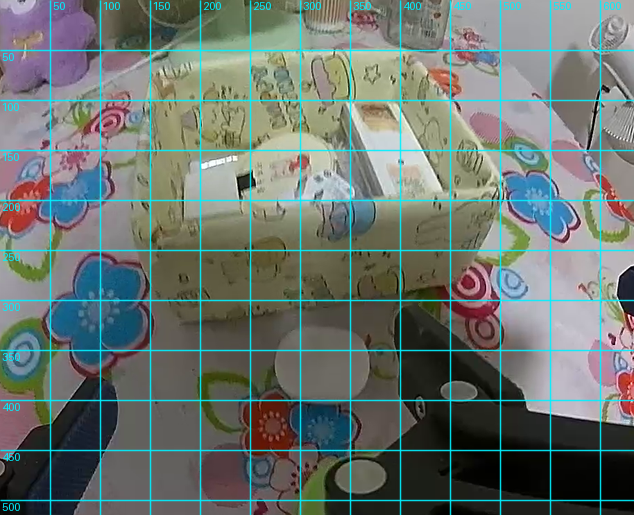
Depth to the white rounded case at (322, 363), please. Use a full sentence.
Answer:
In camera coordinates, the white rounded case at (322, 363) has a depth of 238 mm.
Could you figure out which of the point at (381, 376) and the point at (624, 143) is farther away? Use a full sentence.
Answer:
Of the point at (381, 376) and the point at (624, 143), the more remote from the camera is the point at (624, 143).
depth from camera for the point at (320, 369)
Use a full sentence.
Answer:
Looking through the camera, the point at (320, 369) is about 236 mm away.
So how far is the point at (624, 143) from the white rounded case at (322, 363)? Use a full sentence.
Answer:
In the real scene, the point at (624, 143) and the white rounded case at (322, 363) are separated by 727 mm, point to point.
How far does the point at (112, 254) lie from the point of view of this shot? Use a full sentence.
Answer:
The point at (112, 254) has a depth from the camera of 289 mm.
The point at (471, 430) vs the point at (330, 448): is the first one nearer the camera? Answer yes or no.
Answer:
Yes
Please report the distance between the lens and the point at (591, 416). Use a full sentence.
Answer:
In camera coordinates, the point at (591, 416) has a depth of 237 mm.
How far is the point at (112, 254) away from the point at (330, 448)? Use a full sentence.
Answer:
A straight line from the point at (112, 254) to the point at (330, 448) would be 205 mm long.
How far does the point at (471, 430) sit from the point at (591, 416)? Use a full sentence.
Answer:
A string stretched from the point at (591, 416) to the point at (471, 430) would measure 254 mm.
